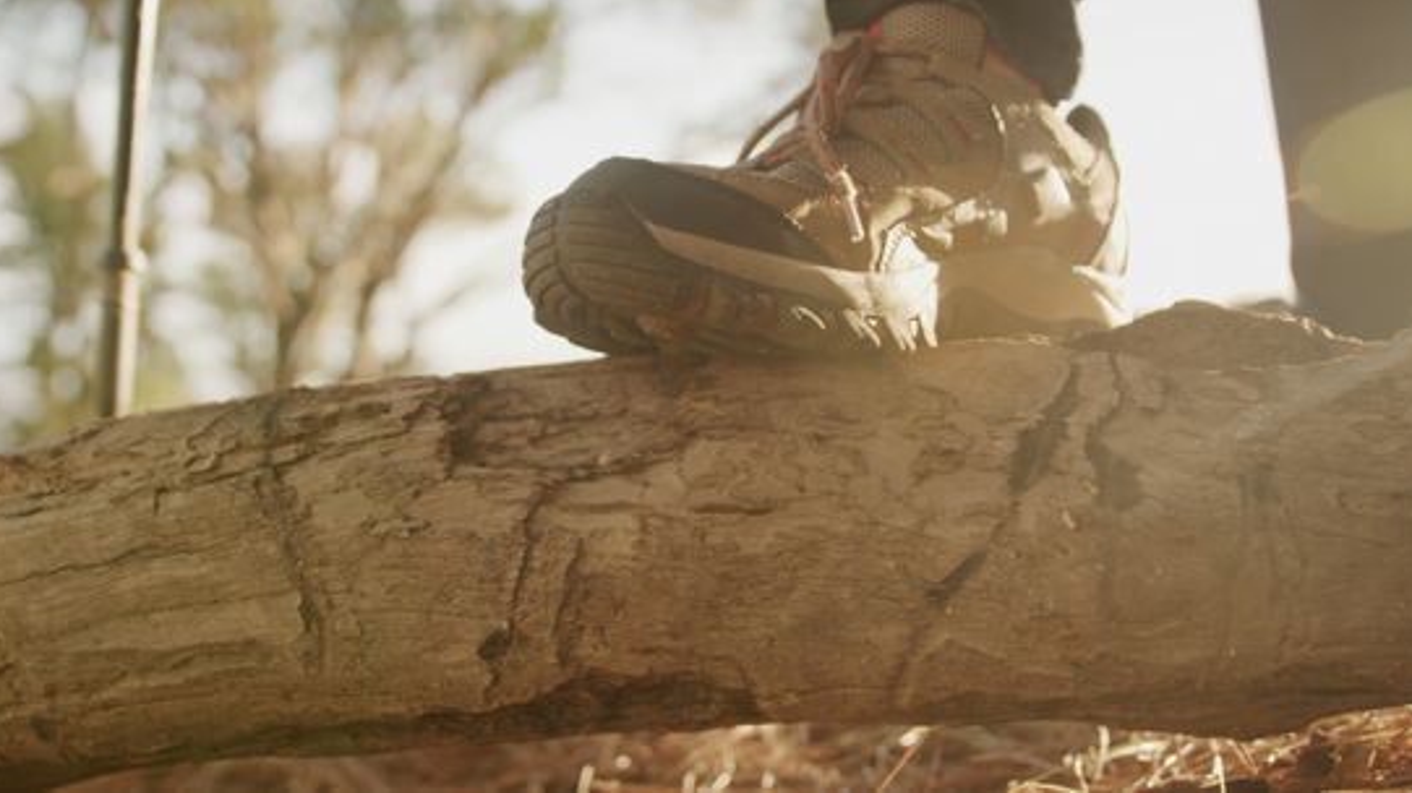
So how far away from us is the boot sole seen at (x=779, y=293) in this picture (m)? 0.622
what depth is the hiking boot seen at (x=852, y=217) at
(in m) 0.651
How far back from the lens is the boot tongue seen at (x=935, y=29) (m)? 0.740
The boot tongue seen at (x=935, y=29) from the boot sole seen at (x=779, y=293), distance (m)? 0.185
